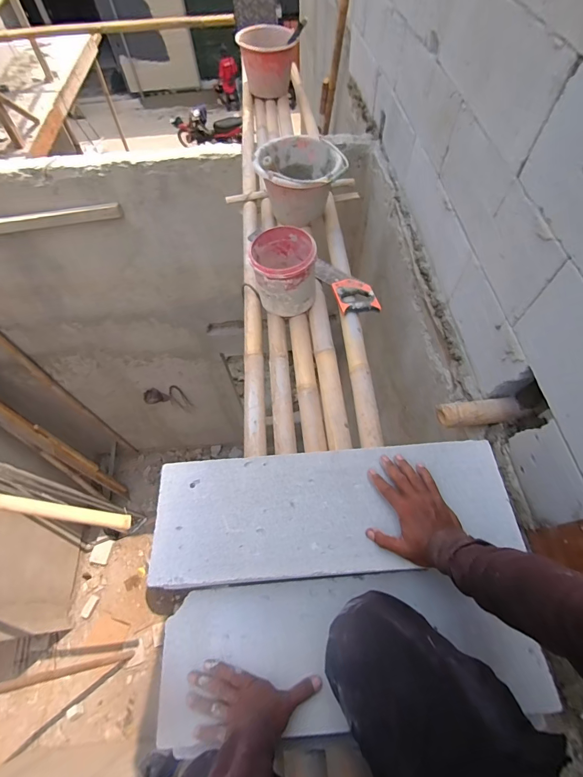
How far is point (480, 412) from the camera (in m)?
0.877
